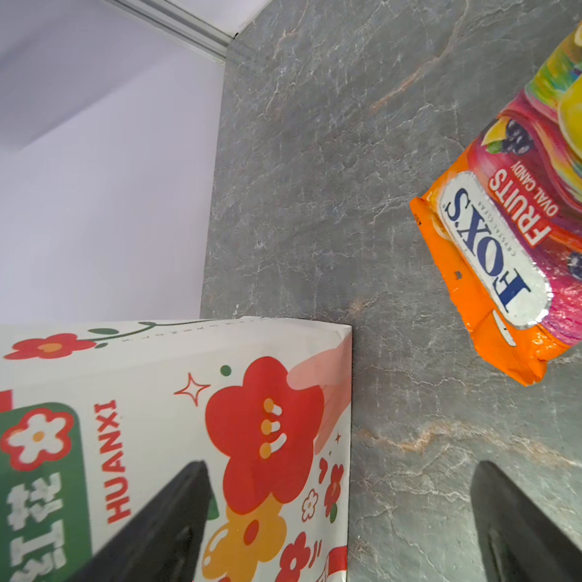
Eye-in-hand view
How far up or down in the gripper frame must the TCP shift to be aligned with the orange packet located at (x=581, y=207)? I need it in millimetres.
51 up

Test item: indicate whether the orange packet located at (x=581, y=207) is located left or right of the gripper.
right

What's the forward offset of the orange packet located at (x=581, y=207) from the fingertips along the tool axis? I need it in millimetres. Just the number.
81

